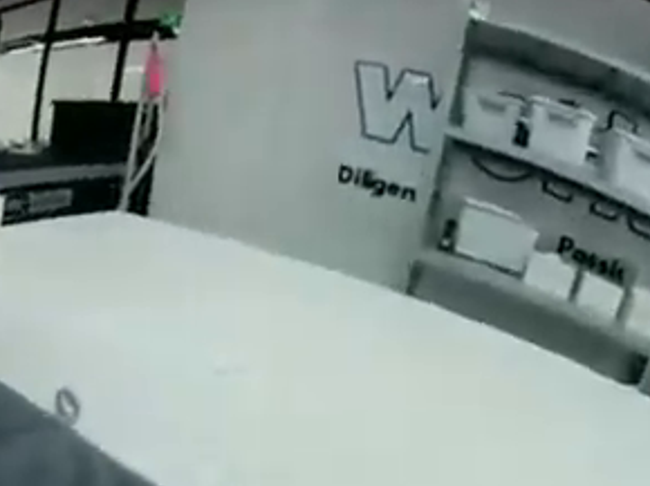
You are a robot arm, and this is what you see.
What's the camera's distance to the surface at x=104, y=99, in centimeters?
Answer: 378.4 centimeters
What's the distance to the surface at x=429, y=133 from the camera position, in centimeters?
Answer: 260.3 centimeters
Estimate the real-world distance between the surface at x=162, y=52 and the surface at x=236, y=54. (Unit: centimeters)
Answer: 49.0 centimeters
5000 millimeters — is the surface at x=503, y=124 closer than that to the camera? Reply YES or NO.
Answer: YES
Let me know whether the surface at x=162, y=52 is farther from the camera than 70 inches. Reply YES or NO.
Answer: YES
